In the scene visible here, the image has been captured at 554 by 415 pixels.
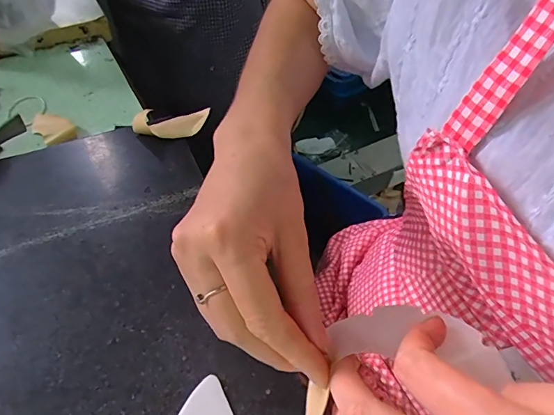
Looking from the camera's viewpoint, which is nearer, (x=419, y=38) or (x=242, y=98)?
(x=419, y=38)

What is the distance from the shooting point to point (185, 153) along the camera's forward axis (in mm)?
432

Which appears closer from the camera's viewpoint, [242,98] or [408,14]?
[408,14]

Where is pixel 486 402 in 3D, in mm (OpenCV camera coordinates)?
(76, 71, 156)

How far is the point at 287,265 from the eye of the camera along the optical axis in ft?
0.683

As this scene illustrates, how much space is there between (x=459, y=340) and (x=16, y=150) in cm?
48.0

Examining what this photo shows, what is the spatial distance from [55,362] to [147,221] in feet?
0.451

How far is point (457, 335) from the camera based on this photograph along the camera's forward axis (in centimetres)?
22.3

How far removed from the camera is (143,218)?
1.233ft

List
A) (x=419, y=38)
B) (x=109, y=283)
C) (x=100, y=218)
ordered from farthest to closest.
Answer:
1. (x=100, y=218)
2. (x=109, y=283)
3. (x=419, y=38)

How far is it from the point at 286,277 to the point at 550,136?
0.424ft

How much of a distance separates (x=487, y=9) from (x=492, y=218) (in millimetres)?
93

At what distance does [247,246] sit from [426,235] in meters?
0.173

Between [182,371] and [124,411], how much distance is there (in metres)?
0.045

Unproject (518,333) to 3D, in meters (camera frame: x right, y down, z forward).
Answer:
(0.117, 0.061, 0.209)

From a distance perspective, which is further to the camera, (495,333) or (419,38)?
(495,333)

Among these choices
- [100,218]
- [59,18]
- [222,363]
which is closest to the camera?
[222,363]

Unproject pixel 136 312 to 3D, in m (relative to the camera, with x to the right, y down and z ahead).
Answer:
(-0.110, 0.082, 0.316)

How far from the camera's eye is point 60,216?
0.373 metres

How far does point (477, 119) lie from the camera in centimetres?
19.0

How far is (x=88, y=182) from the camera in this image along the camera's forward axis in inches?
15.76

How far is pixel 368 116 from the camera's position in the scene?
168.2 centimetres

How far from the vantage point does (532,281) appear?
0.621 ft
